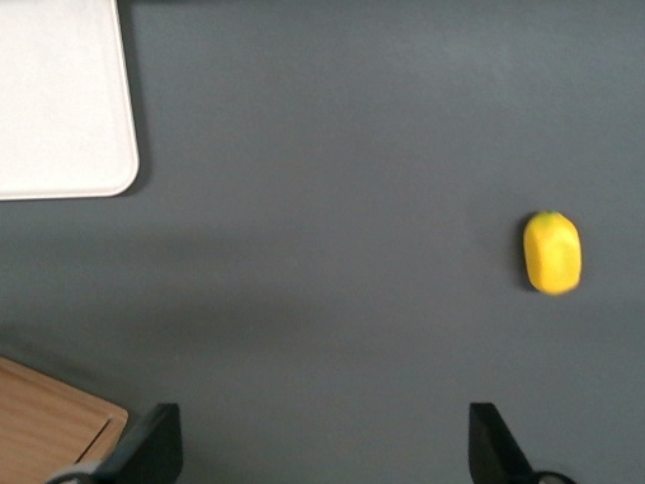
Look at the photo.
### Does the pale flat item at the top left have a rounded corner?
Yes, its visible corner is rounded

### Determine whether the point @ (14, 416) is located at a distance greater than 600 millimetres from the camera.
No.

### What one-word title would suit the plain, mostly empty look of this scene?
Sparse

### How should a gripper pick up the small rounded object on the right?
Gently, from above, across its narrower sides

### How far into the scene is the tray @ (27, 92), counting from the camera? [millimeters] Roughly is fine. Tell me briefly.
About 452 millimetres from the camera.

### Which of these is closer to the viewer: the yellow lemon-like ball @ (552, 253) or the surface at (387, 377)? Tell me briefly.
Closer: the yellow lemon-like ball @ (552, 253)

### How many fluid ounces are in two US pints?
Two US pints equal 32 US fluid ounces.

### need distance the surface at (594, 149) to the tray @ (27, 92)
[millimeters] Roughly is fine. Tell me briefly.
My estimate is 529 millimetres.

